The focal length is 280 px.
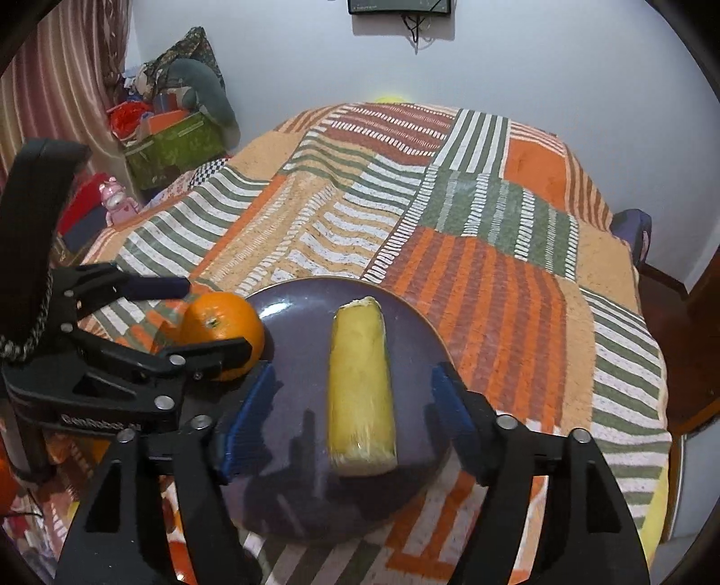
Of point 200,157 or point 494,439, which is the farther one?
point 200,157

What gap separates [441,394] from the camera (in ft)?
0.336

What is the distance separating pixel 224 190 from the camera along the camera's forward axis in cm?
34.3

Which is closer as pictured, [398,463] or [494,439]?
[494,439]

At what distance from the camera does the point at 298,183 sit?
0.316 m

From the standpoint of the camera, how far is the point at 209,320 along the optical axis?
0.164 meters

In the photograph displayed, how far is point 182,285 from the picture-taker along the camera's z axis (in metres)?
0.183

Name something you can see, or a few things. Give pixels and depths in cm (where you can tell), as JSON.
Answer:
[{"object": "pink toy", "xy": [115, 203]}, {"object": "orange", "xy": [212, 315], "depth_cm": 16.6}, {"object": "quilt", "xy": [473, 216], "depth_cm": 29.8}, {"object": "green box", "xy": [176, 144], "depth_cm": 102.6}, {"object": "dark purple plate", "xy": [293, 324], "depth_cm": 21.1}]

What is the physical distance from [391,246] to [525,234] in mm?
162

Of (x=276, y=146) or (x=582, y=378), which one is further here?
(x=276, y=146)

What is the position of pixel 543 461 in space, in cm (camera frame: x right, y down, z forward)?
(5.8, 4.9, 5.8)

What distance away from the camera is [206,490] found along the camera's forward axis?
0.047 metres

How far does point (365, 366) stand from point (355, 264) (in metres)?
0.116

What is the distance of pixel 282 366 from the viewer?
191 millimetres

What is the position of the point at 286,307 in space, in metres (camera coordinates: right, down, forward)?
(-0.052, 0.007, 0.218)

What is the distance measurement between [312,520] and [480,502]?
100mm

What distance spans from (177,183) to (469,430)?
3.657ft

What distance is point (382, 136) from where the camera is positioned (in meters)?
0.376
